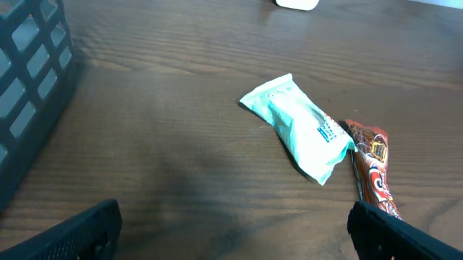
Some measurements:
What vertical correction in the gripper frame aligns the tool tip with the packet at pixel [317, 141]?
Down 40mm
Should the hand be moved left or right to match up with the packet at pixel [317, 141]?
Right
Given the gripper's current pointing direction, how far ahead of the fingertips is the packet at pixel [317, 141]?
134mm
